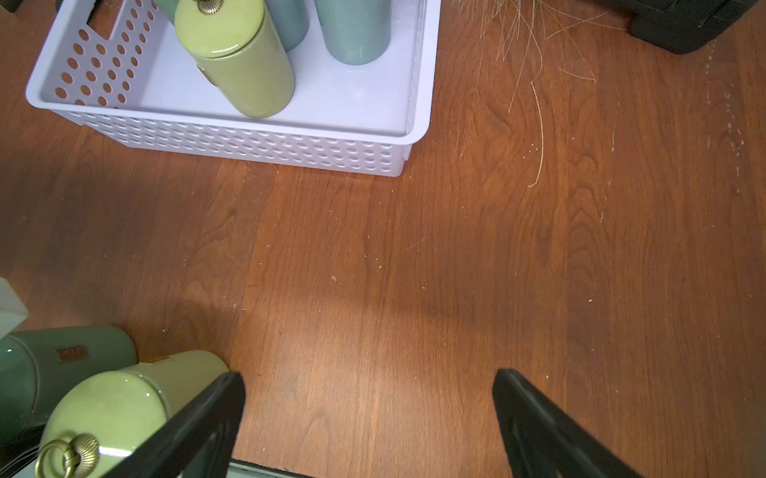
remaining stroke from the fingertips to the olive canister located at [224, 30]: 0.20 m
the olive canister located at [224, 30] left/right of gripper: left
